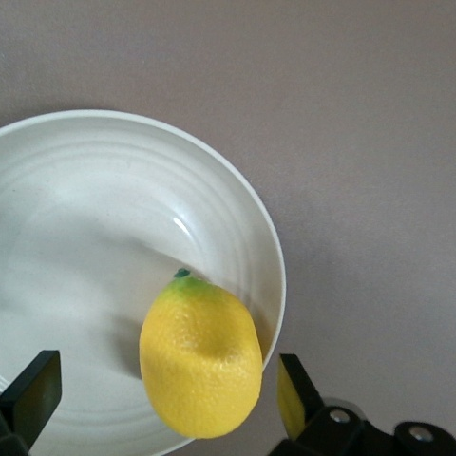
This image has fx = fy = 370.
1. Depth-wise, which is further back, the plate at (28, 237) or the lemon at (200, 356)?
The plate
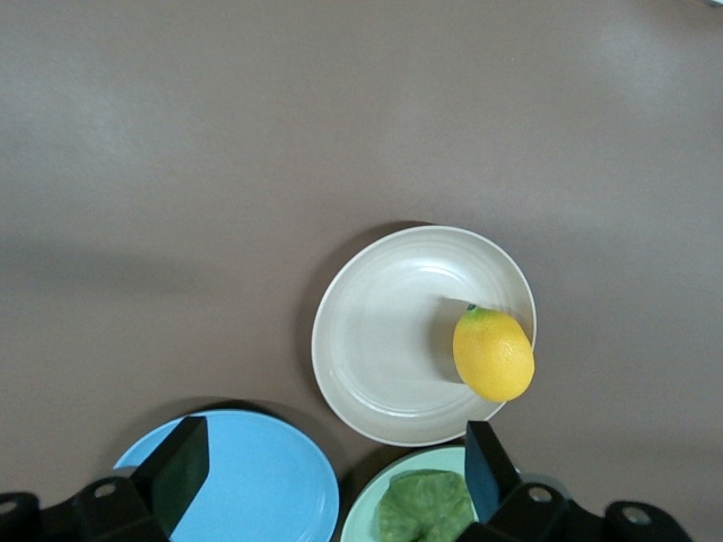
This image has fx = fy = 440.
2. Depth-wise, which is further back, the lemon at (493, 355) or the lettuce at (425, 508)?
The lettuce
